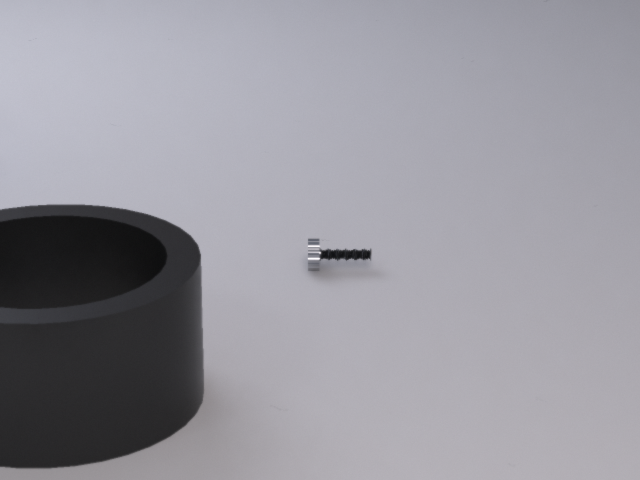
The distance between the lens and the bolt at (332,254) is 27.5 inches.
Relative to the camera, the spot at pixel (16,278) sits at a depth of 24.7 inches.
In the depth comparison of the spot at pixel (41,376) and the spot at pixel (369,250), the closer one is the spot at pixel (41,376).
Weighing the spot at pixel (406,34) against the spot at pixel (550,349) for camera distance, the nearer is the spot at pixel (550,349).
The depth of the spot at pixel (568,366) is 24.7 inches.
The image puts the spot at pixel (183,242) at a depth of 23.7 inches.
